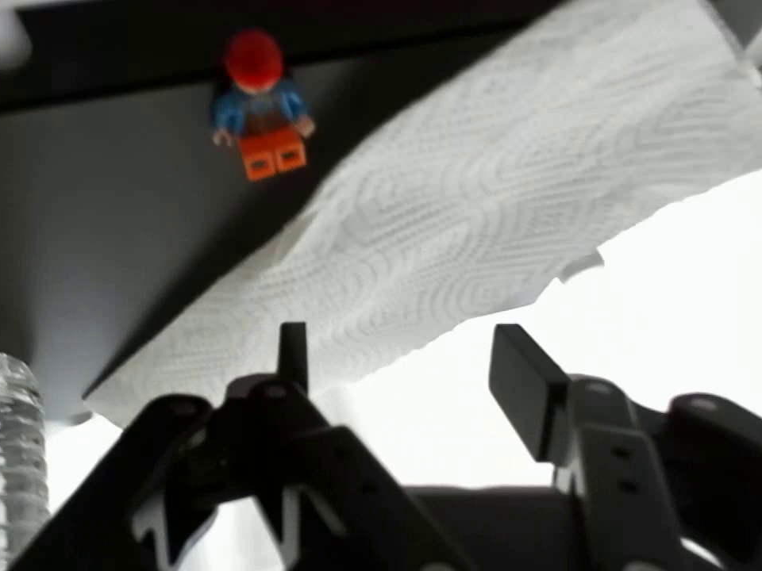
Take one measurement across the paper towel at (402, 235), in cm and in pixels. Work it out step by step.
Real size ≈ 28.4 cm
Endpoints: (99, 411), (731, 47)
Apparent size = √((731 - 99)² + (411 - 47)²) = 729 px
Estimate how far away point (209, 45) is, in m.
0.140
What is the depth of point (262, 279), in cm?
21.1
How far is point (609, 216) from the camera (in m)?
0.233
